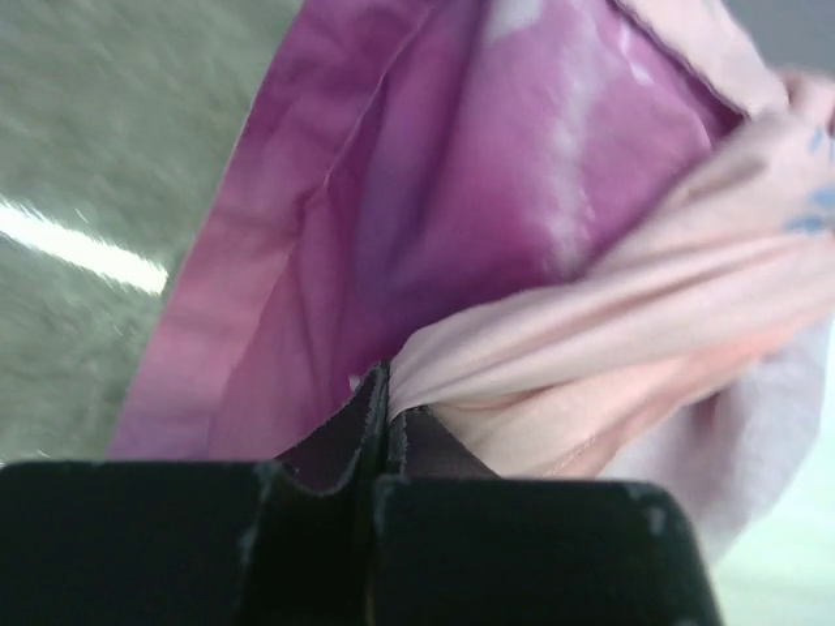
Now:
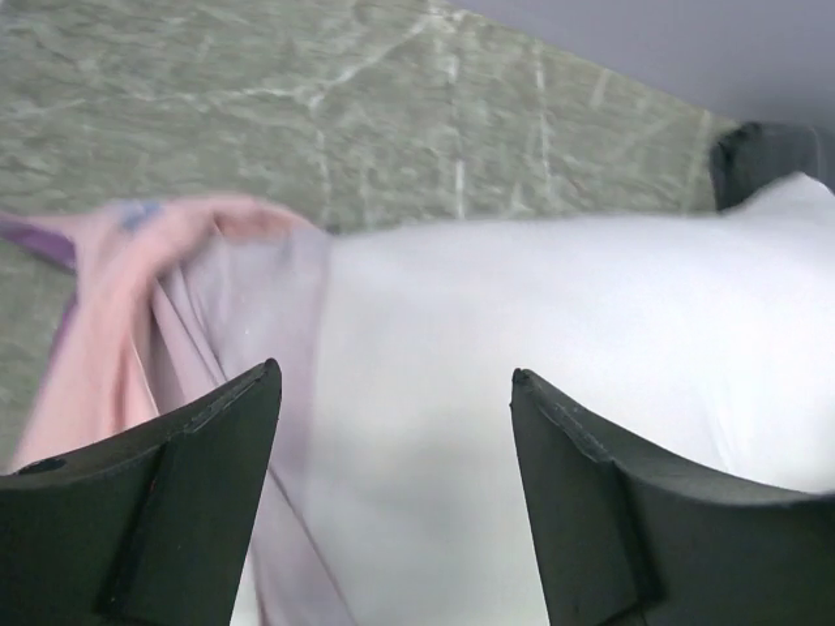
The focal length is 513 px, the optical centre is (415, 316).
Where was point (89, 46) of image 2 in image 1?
out of view
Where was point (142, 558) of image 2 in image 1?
on the gripper
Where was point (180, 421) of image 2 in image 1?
on the gripper
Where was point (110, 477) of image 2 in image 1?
on the gripper
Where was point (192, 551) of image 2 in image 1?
on the gripper
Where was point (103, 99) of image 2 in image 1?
out of view
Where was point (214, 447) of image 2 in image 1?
on the gripper
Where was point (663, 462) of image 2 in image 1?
on the gripper
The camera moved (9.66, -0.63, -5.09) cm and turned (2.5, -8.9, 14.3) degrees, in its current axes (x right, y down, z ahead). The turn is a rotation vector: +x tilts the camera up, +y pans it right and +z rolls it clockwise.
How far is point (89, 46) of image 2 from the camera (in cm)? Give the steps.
Same point in image 1: out of view, so can't triangulate
Depth ≈ 38.0 cm
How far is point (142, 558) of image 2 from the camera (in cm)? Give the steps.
Same point in image 1: it moves with the camera, so can't triangulate
Depth ≈ 7.6 cm
